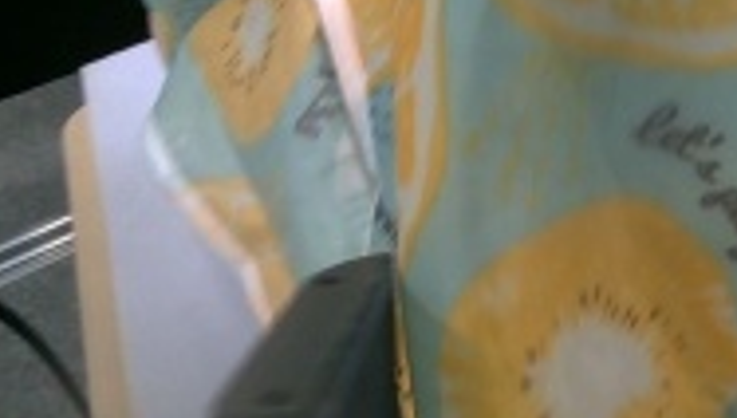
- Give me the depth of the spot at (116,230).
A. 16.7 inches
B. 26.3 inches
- A
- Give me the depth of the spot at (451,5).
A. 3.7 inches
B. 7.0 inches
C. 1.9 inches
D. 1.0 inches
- A
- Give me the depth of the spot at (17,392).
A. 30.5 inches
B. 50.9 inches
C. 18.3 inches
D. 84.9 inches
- B
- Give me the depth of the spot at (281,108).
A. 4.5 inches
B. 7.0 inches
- B
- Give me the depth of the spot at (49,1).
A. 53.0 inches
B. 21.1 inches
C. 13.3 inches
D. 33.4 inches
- A
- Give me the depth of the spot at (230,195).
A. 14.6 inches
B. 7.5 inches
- B
